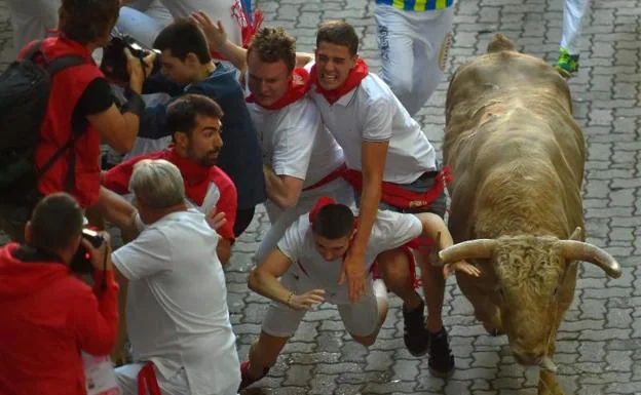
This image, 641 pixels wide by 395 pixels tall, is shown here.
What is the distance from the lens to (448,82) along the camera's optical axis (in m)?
23.1

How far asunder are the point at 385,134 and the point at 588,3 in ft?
28.4

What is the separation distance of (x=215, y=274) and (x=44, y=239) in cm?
190

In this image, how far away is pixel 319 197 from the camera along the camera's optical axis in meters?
16.1

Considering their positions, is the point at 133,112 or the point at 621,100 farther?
the point at 621,100

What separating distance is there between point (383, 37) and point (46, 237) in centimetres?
883

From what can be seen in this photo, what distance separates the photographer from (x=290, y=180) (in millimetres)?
15076

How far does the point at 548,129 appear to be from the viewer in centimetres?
1779

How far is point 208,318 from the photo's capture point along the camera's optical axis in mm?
13004

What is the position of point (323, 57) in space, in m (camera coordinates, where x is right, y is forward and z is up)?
(0.02, 15.01, 0.83)

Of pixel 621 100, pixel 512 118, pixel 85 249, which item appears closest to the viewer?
pixel 85 249

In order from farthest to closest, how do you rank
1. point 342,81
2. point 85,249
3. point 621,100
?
point 621,100 > point 342,81 > point 85,249

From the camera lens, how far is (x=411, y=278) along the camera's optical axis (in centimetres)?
1582

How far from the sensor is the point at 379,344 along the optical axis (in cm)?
1715

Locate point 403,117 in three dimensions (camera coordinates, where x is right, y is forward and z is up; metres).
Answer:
(0.51, 15.65, 0.50)

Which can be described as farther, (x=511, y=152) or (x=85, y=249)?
(x=511, y=152)

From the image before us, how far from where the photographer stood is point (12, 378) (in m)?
11.5

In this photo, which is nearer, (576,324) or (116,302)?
(116,302)

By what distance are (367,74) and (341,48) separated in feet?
1.43

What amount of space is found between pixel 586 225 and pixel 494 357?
2793mm

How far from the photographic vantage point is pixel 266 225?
19.5m

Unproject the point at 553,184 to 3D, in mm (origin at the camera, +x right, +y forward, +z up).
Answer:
(1526, 16564, 88)

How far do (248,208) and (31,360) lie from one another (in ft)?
12.6
